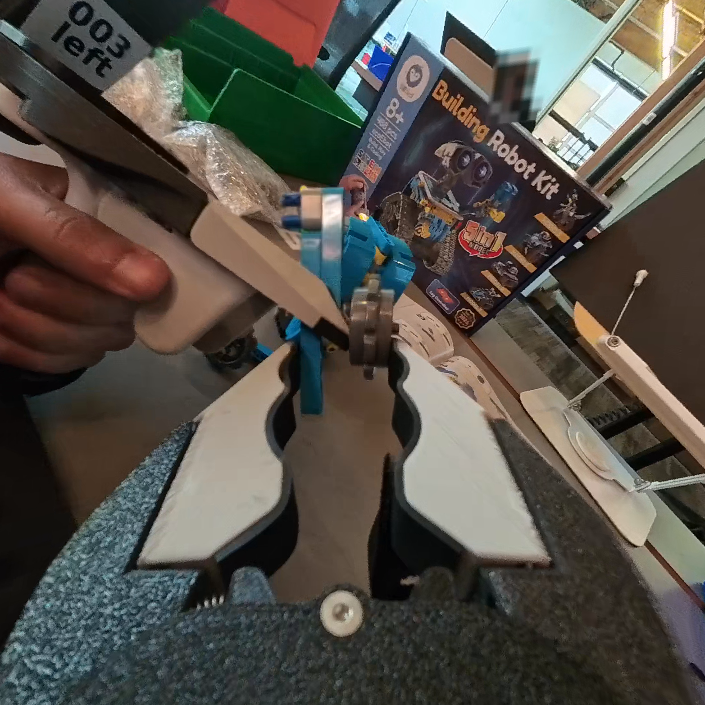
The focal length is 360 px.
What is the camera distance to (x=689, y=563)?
474mm

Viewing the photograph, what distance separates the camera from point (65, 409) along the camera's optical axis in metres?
0.19

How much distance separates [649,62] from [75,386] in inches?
201.74

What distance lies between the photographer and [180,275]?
0.13 m

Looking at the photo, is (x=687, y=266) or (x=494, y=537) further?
(x=687, y=266)

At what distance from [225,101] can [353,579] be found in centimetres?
49.3

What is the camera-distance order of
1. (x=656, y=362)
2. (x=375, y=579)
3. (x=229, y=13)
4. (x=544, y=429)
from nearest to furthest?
(x=375, y=579)
(x=656, y=362)
(x=544, y=429)
(x=229, y=13)

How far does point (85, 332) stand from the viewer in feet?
0.51

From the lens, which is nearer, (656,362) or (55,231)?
(55,231)

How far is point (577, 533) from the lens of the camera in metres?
0.06

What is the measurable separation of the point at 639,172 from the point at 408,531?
435.8cm

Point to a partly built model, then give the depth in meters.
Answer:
[377,253], 0.269 meters

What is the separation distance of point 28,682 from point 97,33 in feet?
0.69

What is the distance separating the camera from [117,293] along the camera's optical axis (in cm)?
12.7

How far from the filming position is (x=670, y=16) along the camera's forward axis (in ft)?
11.23

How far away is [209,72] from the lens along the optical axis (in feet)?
1.92

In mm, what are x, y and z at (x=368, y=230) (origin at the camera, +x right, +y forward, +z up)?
(11, 267, 84)

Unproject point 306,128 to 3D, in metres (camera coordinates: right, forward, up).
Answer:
(-0.065, 0.527, 0.303)
